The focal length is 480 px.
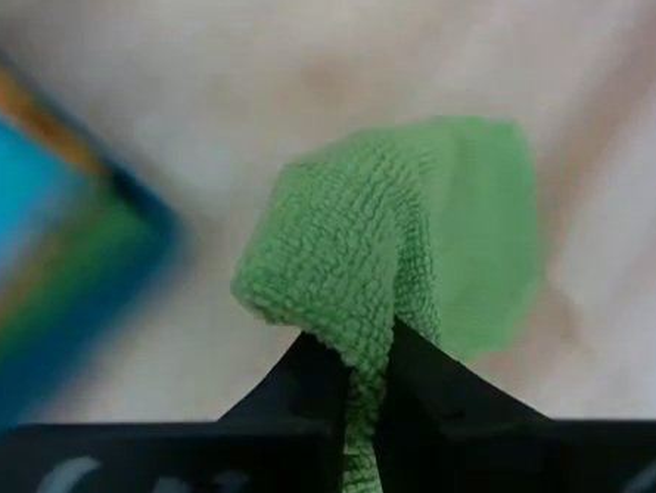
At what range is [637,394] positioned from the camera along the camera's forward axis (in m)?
0.273

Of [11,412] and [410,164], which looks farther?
[11,412]

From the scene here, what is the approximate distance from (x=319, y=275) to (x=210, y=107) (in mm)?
161

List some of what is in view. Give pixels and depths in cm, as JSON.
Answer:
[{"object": "green towel", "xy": [419, 231], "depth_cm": 11.1}]

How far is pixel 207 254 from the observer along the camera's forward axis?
0.227 metres

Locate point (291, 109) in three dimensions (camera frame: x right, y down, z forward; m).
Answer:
(-0.018, -0.065, 0.228)

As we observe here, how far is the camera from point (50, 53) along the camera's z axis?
0.680 ft

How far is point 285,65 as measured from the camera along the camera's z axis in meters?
0.226

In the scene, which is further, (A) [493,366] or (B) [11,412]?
(A) [493,366]

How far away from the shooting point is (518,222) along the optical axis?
0.822 feet

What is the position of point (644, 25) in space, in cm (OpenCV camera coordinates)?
(16.6, -11.6, 25.5)

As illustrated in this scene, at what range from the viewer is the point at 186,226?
22.4cm

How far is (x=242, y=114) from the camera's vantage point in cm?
22.4

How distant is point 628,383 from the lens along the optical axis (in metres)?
0.271

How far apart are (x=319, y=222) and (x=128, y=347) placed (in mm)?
170

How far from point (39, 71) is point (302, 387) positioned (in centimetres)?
21.3

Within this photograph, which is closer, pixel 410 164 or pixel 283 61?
pixel 410 164

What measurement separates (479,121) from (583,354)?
0.138 metres
